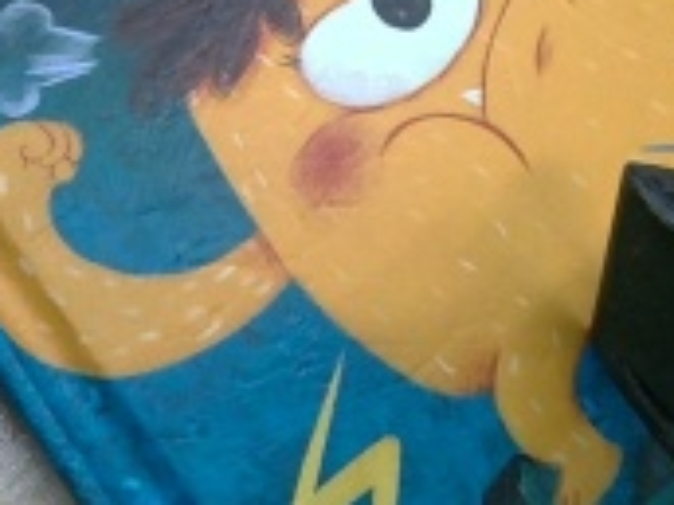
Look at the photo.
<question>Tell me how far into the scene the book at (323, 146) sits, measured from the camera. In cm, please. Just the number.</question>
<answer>10.3</answer>
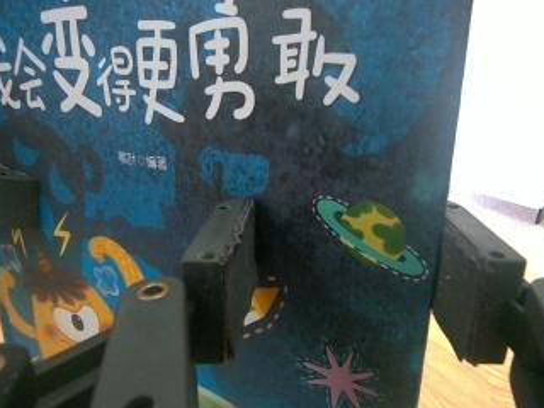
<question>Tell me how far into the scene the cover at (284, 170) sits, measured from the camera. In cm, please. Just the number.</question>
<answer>9.4</answer>
